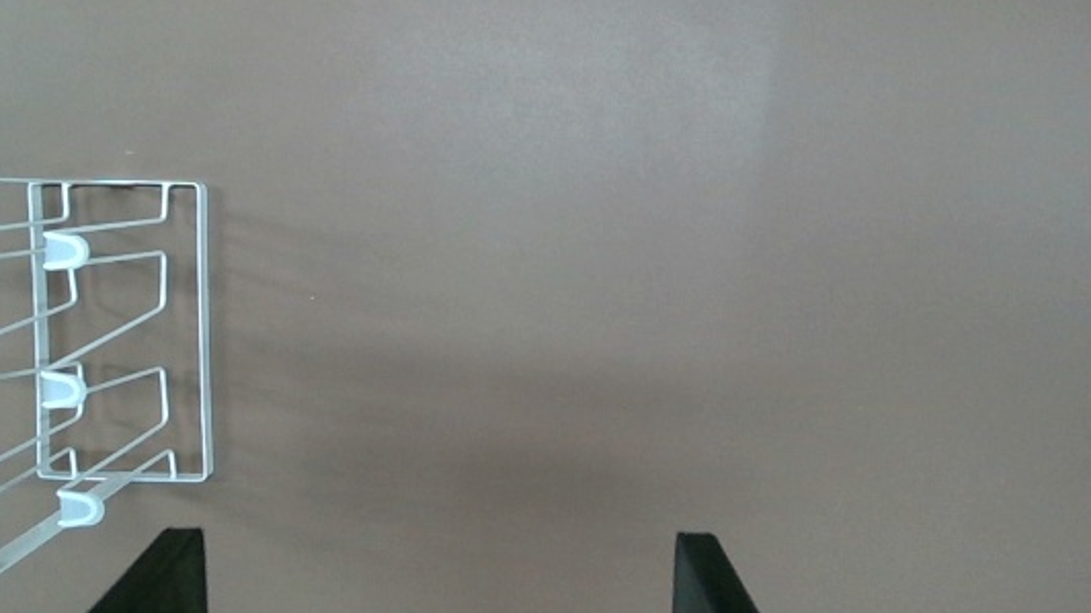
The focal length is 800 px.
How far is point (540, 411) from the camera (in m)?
0.596
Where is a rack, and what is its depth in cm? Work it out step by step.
Position in the image: (111, 429)
Opposite edges: (35, 180), (41, 546)
Apparent size = √((41 − 35)² + (546 − 180)²) = 366 px
Real size ≈ 26.5 cm
Depth = focal length × real size ÷ apparent size = 800 × 26.5 ÷ 366 = 57.9 cm
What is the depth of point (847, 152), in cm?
56.7
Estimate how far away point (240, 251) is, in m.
0.595
